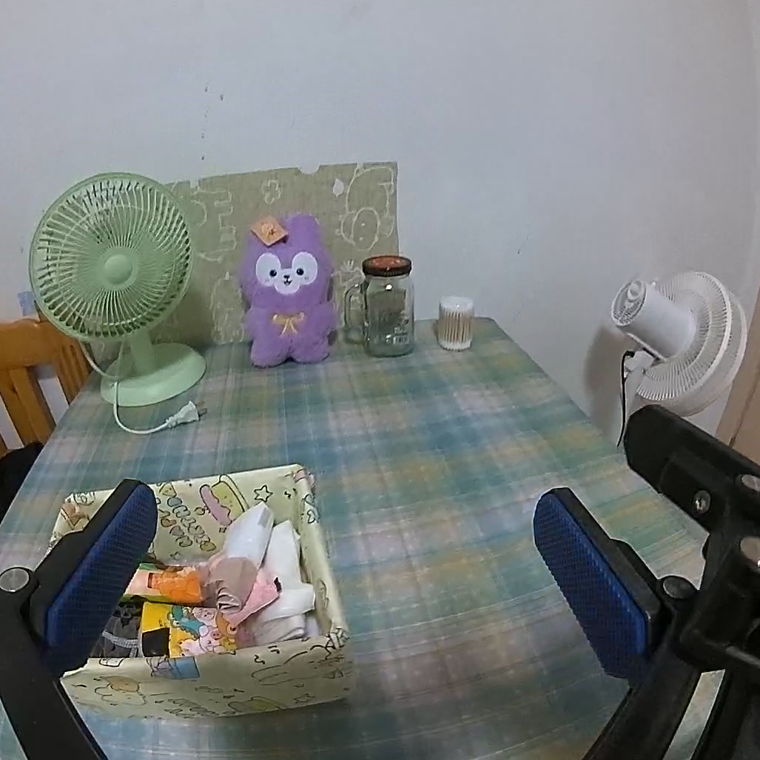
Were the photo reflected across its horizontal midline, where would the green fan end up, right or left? left
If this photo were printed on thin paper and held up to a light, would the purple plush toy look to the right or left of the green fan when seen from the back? left
